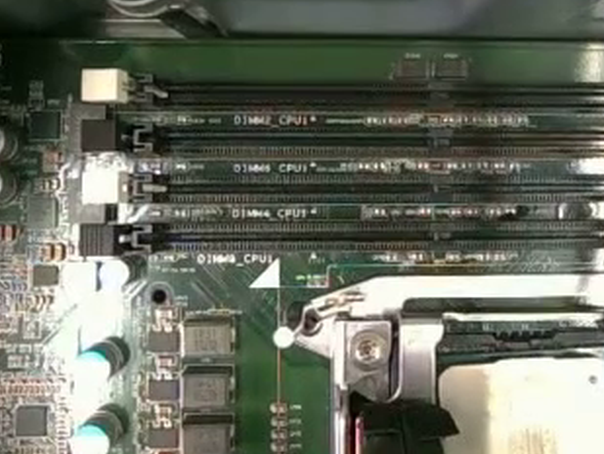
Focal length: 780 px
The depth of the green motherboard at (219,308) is 17.2 cm.
